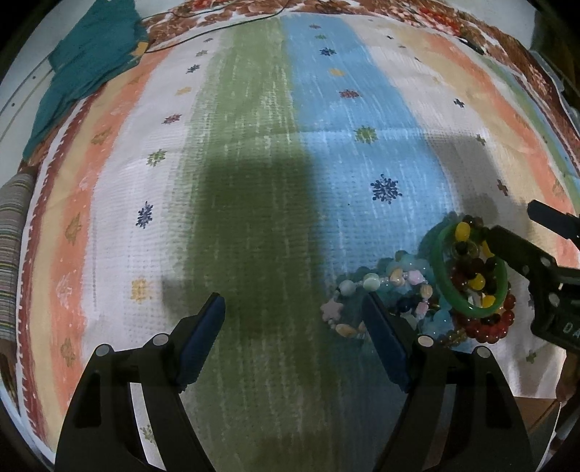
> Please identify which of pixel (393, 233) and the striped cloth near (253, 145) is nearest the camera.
Pixel (393, 233).
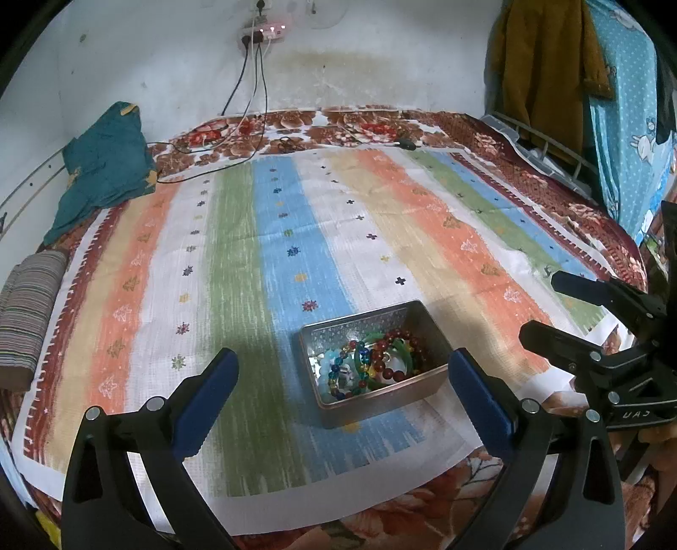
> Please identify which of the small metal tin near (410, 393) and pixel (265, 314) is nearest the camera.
The small metal tin near (410, 393).
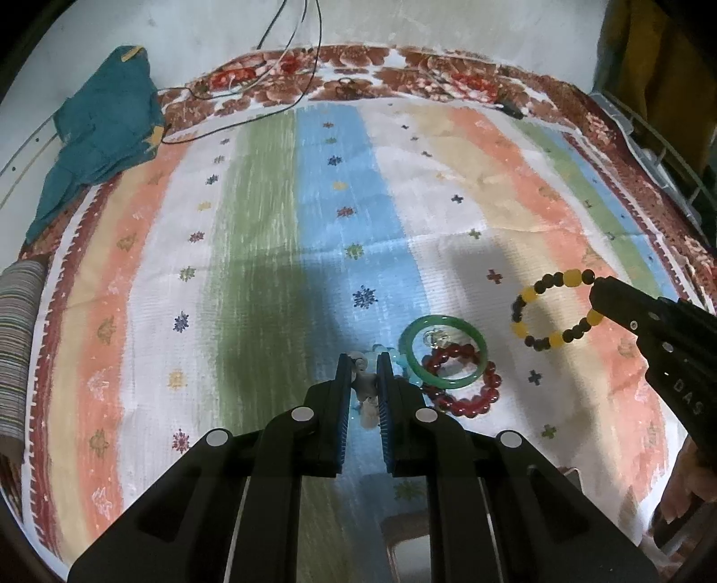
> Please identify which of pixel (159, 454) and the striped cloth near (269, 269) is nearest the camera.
Pixel (159, 454).
